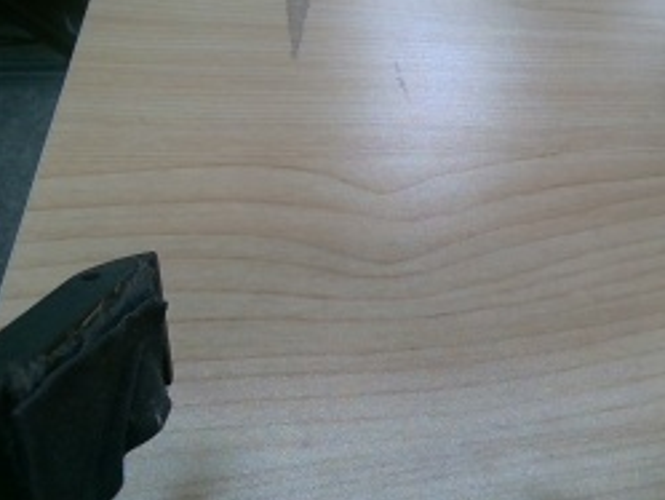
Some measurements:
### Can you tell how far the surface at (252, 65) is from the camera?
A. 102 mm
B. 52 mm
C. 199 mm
C.

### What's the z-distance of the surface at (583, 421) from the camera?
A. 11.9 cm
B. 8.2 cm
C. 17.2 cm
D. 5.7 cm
A.

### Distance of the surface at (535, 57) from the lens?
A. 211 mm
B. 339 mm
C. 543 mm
A.

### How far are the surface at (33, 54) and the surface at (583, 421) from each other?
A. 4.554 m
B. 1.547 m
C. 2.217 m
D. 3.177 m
B.

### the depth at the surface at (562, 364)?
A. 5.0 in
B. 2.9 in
A.

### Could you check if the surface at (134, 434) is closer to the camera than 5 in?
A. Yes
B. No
A.

